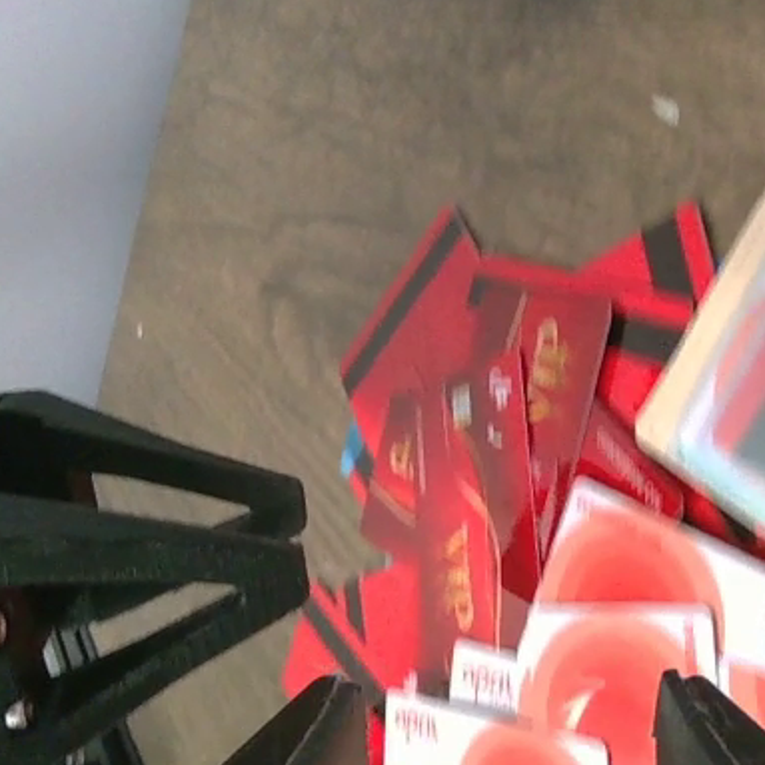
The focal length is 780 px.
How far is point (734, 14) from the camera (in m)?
0.194
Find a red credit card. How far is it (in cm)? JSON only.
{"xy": [486, 400], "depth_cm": 23.7}
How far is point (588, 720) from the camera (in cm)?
19.4
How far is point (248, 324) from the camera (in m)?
0.382
